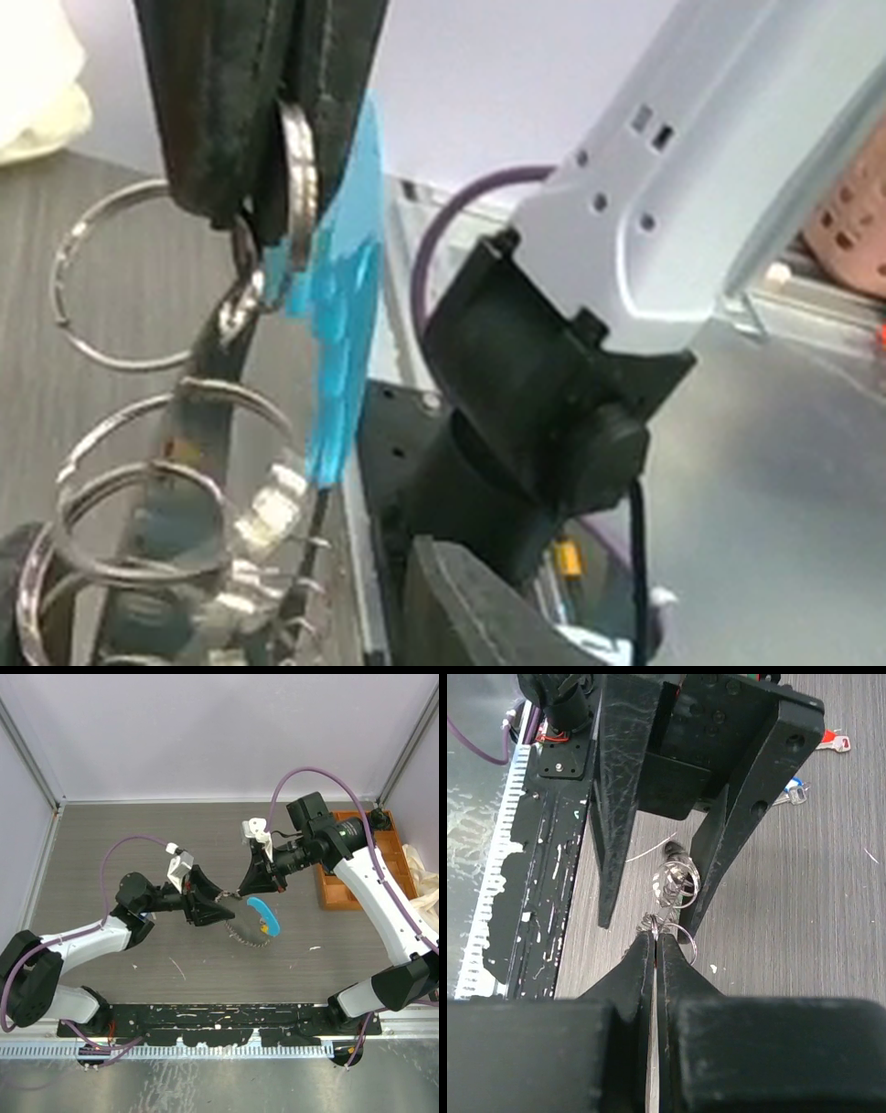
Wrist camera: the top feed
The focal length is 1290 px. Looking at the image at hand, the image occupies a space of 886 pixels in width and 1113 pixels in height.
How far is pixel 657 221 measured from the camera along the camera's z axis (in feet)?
1.392

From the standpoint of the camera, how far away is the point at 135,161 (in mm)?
695

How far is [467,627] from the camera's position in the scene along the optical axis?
11.0 centimetres

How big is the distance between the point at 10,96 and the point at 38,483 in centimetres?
21.9

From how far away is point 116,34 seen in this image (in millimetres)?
709

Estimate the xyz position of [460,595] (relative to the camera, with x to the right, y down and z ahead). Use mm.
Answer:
(2, 24, 120)

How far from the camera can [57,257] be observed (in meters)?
0.581

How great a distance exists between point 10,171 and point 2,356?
144 millimetres

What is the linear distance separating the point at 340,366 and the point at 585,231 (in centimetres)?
29.0

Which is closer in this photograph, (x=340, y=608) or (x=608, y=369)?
(x=608, y=369)

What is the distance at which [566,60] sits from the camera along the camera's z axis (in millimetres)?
777

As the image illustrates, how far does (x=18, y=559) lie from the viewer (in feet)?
0.405

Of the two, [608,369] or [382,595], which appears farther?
[382,595]

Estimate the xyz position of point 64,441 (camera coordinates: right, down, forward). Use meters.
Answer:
(-0.154, 0.044, 0.507)

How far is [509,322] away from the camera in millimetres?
460

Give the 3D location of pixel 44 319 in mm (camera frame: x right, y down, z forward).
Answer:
(-178, -6, 558)

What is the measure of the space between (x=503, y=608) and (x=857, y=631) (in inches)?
22.41

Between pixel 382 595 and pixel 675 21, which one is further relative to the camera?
pixel 382 595

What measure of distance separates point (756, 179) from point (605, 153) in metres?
0.049

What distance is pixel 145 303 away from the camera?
600 mm

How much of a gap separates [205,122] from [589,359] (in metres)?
0.329
